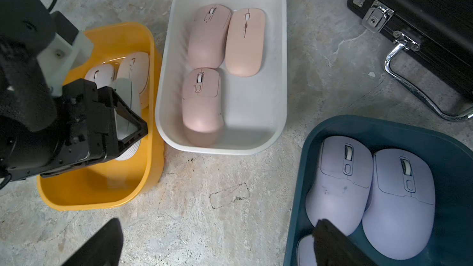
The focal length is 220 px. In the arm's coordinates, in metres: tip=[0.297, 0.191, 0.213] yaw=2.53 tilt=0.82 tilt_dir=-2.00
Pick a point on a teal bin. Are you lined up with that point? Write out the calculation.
Teal bin: at (468, 185)
Spot straight below the gripper: (243, 205)
Error right in the picture ≈ 0.223 m
Error up in the picture ≈ 0.023 m
Picture right, in the arm's axes = (cos(yaw), sin(yaw)) = (cos(2.53), sin(2.53)) = (-0.819, 0.574)
Picture up, in the arm's axes = (-sin(yaw), cos(yaw)) = (-0.574, -0.819)
Move = error right × picture right + error up × picture up = 0.223 × (-0.819, 0.574) + 0.023 × (-0.574, -0.819) = (-0.196, 0.109) m
New position = tip + move = (0.297, 0.191) + (-0.196, 0.109) = (0.101, 0.300) m
Length of the move = √((-0.196)² + 0.109²) = 0.224 m
Lined up (within 0.02 m)? 0.224 ≥ 0.02, so no
